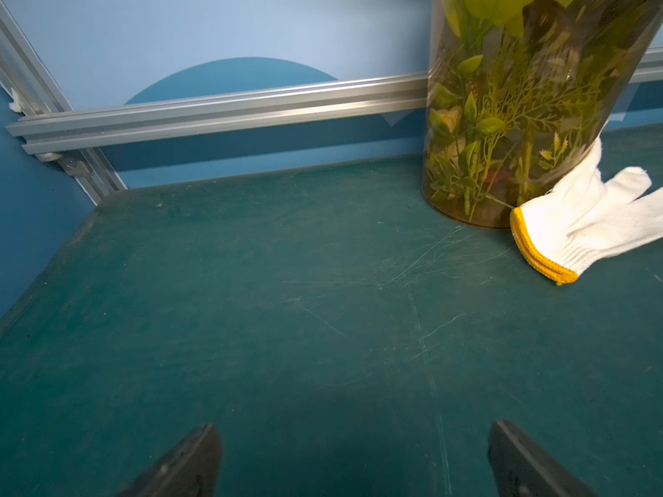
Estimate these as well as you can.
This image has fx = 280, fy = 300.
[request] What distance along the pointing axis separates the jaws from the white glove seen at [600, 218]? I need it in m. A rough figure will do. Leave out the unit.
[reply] 0.17
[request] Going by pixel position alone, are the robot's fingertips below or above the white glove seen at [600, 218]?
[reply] below
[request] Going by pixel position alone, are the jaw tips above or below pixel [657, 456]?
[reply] above
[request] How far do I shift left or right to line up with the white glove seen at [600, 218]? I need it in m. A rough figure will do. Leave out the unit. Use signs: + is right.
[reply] 0.21
